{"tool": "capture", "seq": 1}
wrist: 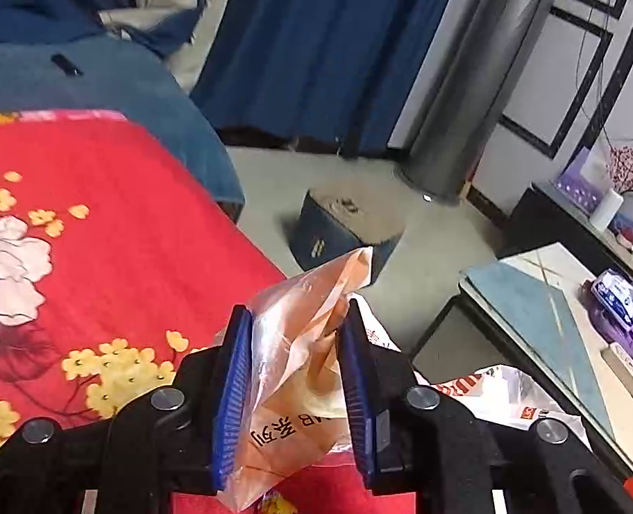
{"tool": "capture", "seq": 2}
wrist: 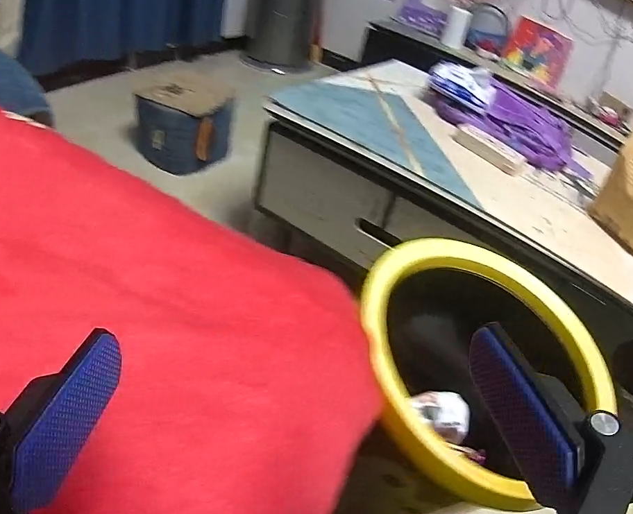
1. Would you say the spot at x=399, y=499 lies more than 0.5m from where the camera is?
nope
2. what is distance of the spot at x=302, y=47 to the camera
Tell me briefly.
Maybe 2.21m.
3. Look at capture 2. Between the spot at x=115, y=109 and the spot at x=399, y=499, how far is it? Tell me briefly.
Roughly 1.73m in a straight line.
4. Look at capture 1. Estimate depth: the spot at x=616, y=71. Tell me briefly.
Depth: 1.69m.
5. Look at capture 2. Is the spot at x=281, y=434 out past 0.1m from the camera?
yep
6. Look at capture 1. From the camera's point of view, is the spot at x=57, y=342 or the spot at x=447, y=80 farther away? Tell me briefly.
The spot at x=447, y=80, by depth.
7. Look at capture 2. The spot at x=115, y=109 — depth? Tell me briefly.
Somewhere near 1.55m.
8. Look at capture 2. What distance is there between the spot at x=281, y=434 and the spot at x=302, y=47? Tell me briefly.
About 2.38m apart.
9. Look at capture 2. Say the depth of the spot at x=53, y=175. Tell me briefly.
Estimated at 0.27m.
